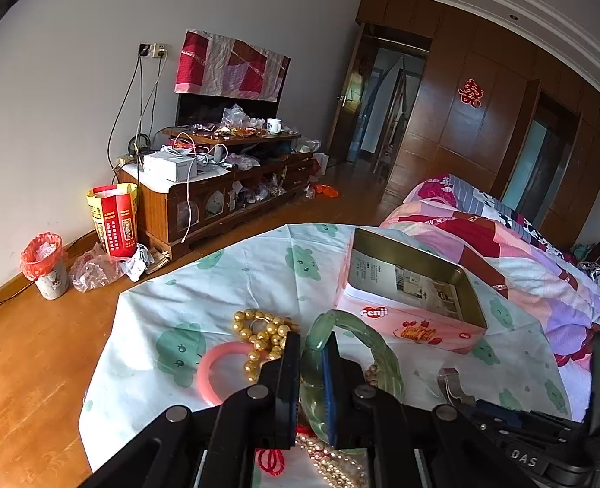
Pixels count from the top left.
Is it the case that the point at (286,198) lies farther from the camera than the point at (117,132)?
Yes

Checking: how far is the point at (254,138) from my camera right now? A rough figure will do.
1.3 m

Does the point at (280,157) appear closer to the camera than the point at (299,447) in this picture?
No

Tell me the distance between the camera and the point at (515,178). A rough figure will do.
2.7 m

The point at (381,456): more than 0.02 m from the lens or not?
Yes

